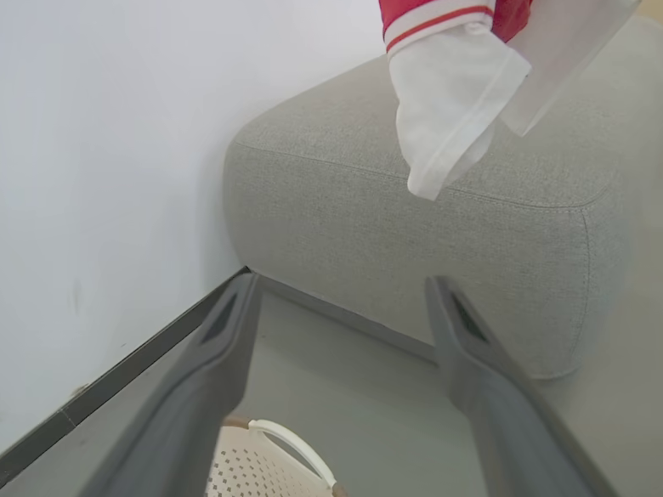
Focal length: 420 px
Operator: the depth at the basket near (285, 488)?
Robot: That's 44.3 centimetres.
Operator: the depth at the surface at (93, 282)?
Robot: That's 60.2 centimetres.
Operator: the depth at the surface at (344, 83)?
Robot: That's 66.3 centimetres.
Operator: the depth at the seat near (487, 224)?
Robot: That's 41.0 centimetres.
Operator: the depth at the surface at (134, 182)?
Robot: That's 59.9 centimetres.
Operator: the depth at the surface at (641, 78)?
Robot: That's 60.9 centimetres.
